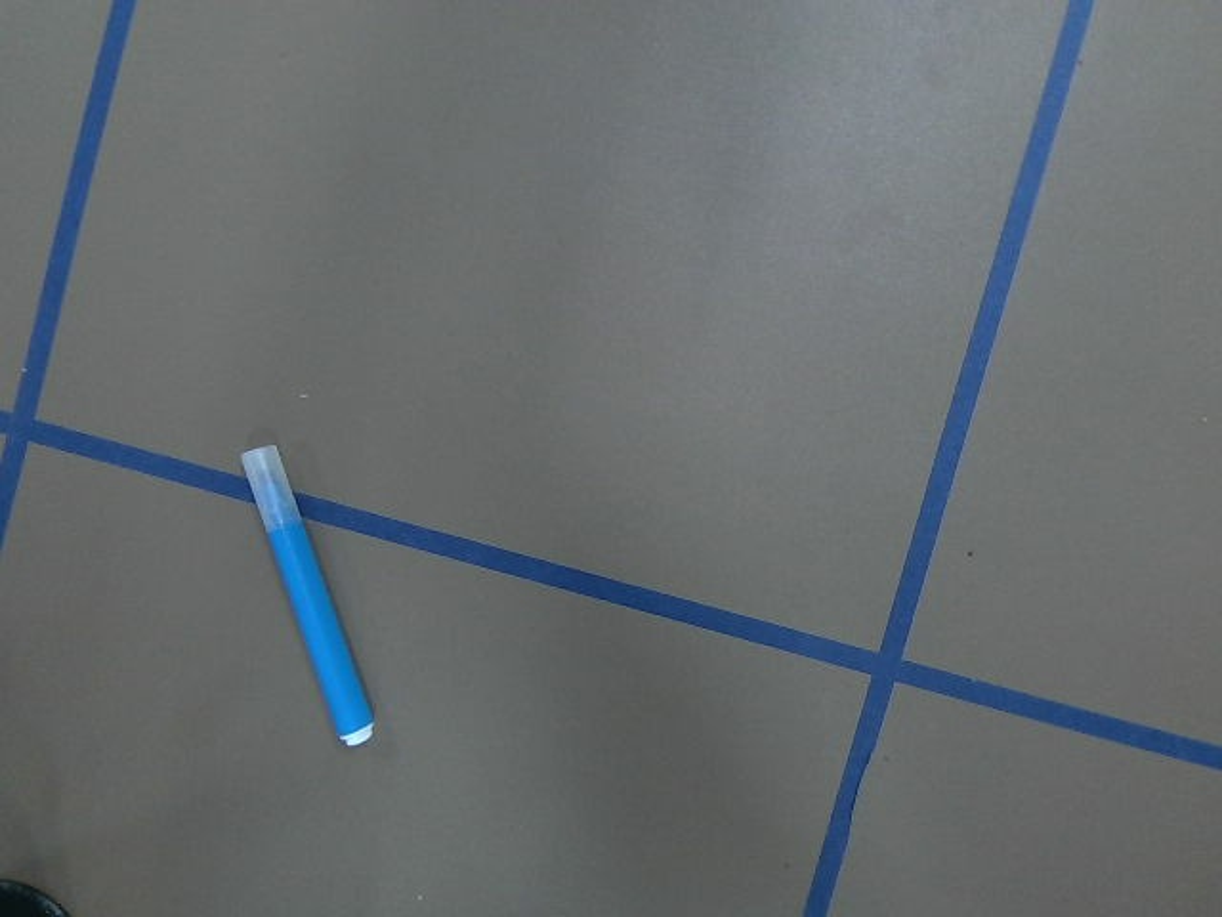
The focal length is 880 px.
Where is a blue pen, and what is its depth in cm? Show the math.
Location: (264, 469)
Opposite edges: (258, 449), (360, 741)
Span in pixels = sqrt((360 - 258)**2 + (741 - 449)**2) = 309 px
Actual span ~ 13.2 cm
Depth = focal length * actual span / span in pixels = 880 * 13.2 / 309 = 37.6 cm
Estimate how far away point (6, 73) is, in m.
0.388
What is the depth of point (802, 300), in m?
0.381
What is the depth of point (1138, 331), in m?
0.378
